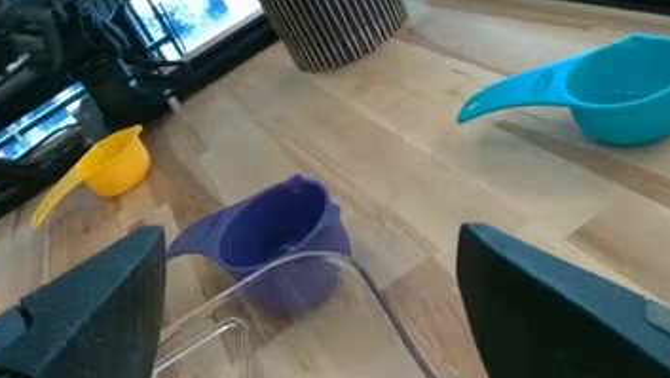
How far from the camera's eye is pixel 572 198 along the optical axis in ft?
1.127

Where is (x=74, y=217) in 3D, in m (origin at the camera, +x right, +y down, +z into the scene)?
(-0.266, 0.030, 0.606)

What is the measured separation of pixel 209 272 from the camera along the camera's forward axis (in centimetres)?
43.0

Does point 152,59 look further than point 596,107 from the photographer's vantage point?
Yes

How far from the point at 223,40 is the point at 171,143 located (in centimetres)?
19.8

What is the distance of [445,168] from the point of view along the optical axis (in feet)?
1.346

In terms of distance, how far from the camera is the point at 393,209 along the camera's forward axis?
0.400 meters

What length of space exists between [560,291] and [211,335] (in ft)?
1.065

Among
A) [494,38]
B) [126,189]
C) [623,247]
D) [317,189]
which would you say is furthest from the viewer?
[126,189]

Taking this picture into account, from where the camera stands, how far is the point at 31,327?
0.214ft

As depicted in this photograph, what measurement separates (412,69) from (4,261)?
0.446 metres

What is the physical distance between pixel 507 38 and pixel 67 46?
0.463 meters

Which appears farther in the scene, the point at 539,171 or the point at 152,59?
the point at 152,59

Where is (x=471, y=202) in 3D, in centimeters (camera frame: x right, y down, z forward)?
(7.8, 0.7, 37.4)

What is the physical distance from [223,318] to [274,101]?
0.931 feet

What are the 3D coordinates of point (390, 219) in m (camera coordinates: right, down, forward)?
(0.033, 0.018, 0.394)

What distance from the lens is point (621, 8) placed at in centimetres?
46.9

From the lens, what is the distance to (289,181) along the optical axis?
0.387 metres

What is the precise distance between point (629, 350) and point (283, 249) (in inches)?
13.13

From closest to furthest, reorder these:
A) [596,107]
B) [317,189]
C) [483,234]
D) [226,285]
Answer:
[483,234] → [596,107] → [317,189] → [226,285]

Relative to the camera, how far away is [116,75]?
69.2 cm

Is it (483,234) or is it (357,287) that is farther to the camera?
(357,287)

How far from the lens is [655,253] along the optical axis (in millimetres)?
296
